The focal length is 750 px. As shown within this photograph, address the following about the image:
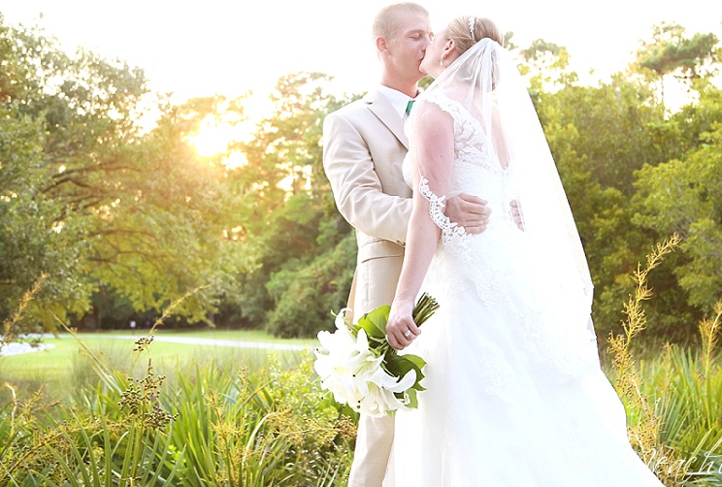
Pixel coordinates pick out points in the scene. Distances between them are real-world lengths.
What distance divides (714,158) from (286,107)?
907cm

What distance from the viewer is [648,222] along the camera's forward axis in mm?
9806

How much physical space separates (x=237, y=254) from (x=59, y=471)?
919cm

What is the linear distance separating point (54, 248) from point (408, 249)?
7.66 meters

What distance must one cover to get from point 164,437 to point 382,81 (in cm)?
180

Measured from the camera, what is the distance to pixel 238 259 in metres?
12.0

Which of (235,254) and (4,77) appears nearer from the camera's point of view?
(4,77)

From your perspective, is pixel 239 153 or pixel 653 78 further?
pixel 239 153

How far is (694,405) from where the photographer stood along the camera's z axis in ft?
12.4

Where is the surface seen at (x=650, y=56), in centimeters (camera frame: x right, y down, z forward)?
(477, -308, 1216)

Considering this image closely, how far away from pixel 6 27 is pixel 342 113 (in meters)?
8.37

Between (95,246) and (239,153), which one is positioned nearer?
(95,246)

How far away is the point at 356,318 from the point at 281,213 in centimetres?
1300

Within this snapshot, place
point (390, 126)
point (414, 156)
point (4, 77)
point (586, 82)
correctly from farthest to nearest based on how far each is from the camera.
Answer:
point (586, 82) → point (4, 77) → point (390, 126) → point (414, 156)

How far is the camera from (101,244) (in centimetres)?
1171

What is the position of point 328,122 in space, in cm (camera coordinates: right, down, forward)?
(-12, -43, 266)

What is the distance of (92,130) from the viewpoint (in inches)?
441

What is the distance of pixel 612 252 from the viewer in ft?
34.2

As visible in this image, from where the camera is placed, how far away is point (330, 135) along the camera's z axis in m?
2.63

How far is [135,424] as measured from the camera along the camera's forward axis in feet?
9.50

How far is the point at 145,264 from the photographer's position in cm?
1162

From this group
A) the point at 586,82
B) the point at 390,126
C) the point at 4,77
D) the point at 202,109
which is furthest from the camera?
the point at 202,109

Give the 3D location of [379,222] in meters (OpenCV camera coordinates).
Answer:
(0.06, -0.07, 2.38)
